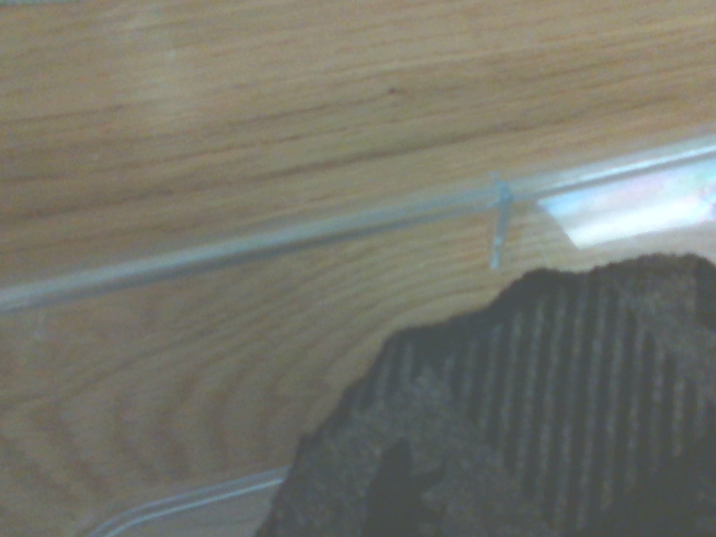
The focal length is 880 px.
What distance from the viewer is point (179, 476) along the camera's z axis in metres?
0.172

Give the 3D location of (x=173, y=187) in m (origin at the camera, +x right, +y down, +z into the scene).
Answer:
(-0.042, -0.018, 0.202)

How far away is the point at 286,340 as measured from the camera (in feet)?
0.609

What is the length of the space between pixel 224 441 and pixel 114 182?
0.220ft

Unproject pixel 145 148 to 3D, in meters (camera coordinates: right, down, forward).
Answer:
(-0.049, -0.028, 0.207)

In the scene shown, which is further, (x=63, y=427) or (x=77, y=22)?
(x=77, y=22)

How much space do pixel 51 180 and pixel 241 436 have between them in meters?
0.076

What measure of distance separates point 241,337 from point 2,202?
6.4 centimetres

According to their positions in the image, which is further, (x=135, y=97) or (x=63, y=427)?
(x=135, y=97)

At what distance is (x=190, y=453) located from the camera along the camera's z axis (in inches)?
6.87

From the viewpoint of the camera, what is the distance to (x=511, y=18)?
222mm

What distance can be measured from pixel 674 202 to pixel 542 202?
30 mm

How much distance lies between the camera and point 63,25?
0.224 m

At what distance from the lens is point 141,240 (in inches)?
7.72

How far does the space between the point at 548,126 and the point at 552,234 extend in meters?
0.028

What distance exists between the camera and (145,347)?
185mm

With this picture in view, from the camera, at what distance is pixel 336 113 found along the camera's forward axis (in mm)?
210

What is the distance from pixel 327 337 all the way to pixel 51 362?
5.6cm

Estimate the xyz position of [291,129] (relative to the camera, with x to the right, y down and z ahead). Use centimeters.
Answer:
(-1.6, -3.3, 20.8)

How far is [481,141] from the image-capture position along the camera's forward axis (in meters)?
0.206

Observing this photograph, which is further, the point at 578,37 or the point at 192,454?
the point at 578,37
